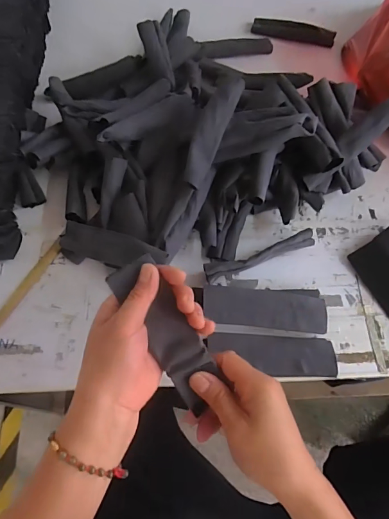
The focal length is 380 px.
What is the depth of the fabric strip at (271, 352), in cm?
44.4
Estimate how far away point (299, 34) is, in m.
0.666
